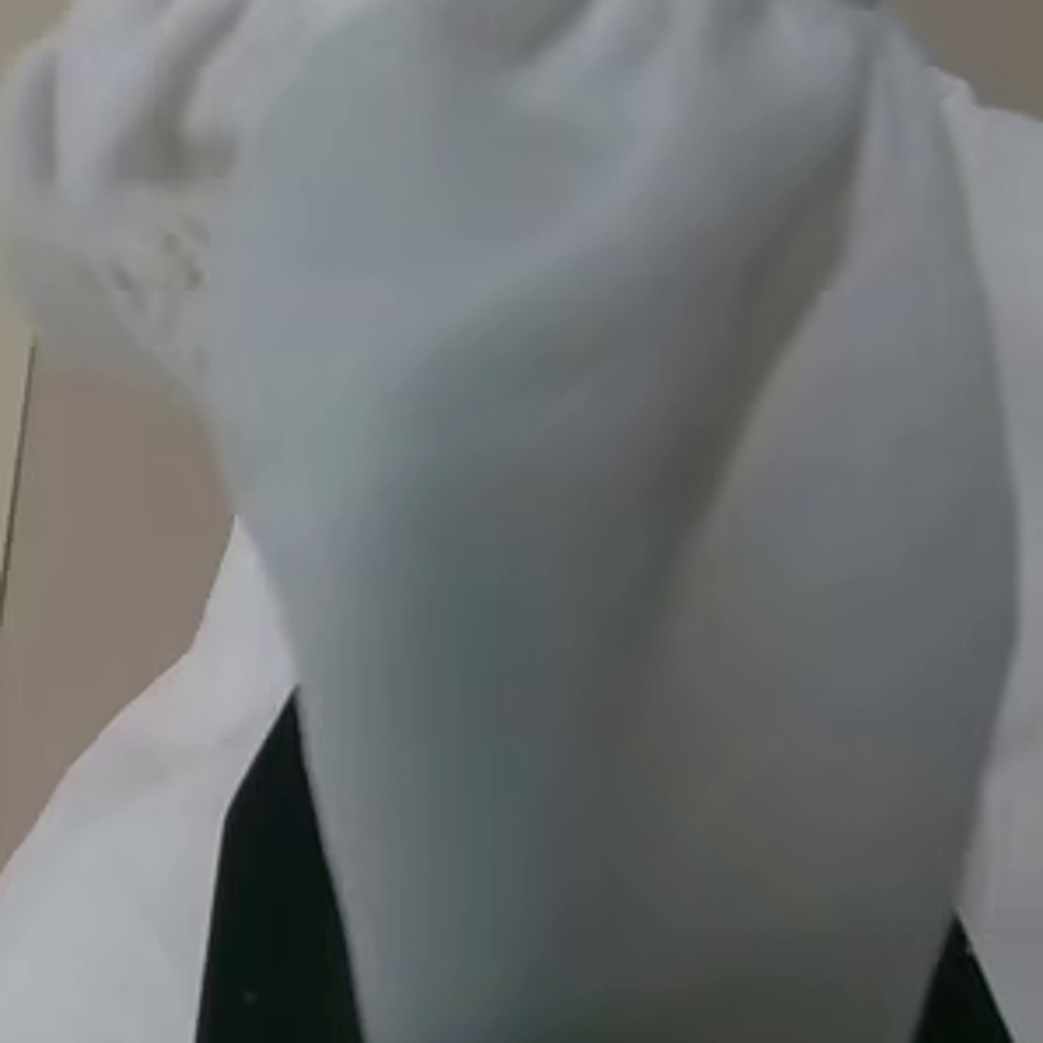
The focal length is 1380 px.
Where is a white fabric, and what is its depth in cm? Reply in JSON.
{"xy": [474, 117], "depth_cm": 6.4}
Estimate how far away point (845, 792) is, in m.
0.066
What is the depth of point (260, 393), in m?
0.064
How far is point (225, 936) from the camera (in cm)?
7.5
